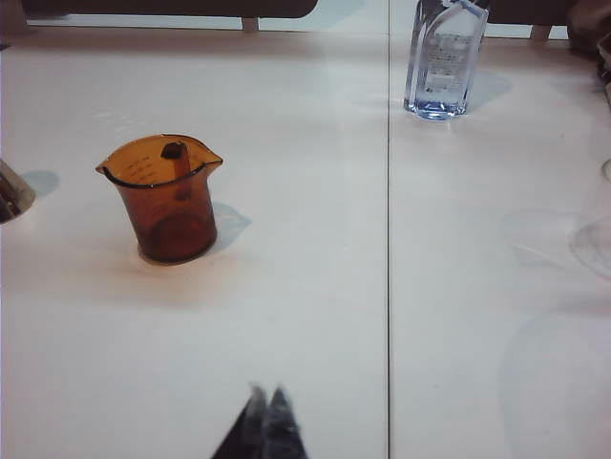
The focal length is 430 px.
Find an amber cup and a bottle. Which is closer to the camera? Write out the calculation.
Amber cup: at (159, 172), depth ≈ 28.5 cm
Bottle: at (449, 26), depth ≈ 36.7 cm
Comparison: 28.5 < 36.7
Closer: amber cup
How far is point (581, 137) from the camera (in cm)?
39.1
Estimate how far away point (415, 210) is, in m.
0.313
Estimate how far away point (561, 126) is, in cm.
40.7
